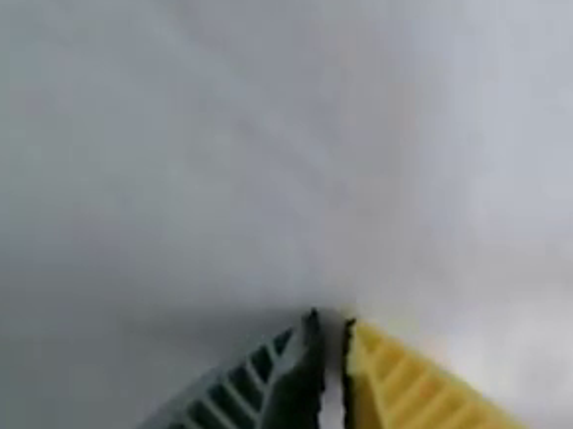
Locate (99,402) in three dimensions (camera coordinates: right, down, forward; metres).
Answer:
(-0.028, 0.028, 0.139)

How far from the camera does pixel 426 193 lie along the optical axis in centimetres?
12.5

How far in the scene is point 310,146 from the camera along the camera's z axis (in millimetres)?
126

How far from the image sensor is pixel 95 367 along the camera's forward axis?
0.137m

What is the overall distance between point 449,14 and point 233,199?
0.131 feet

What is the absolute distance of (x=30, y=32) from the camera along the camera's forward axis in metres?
0.127

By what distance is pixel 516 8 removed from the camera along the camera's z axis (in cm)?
11.7

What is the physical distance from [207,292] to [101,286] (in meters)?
0.015

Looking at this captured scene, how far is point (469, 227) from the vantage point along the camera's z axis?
0.125 m

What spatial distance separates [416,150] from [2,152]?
0.191 ft

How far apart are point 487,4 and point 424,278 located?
0.130ft

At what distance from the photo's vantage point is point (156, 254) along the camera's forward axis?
0.132 metres

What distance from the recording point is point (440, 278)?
0.128 m

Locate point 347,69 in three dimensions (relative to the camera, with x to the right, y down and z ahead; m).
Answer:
(0.008, -0.020, 0.122)

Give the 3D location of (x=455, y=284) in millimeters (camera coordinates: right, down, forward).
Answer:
(25, 10, 127)

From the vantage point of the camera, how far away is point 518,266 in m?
0.126

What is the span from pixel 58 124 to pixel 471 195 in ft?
0.193
